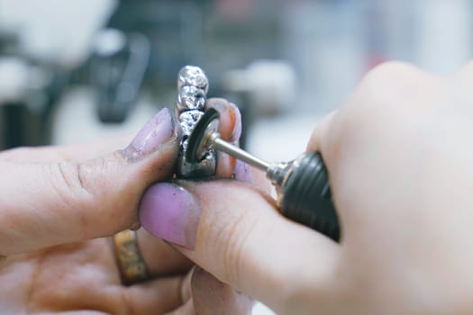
(1) Which is the far one, the silver metal casting located at (191, 118) or the black rubber grip located at (311, 197)?
Solution: The silver metal casting
(2) Find the depth of the dental handpiece located at (283, 175).
Solution: About 19.0 cm
(3) What is the direct line distance between the metal shaft located at (239, 153) and the silver metal casting located at (191, 118)?
Solution: About 2.1 cm
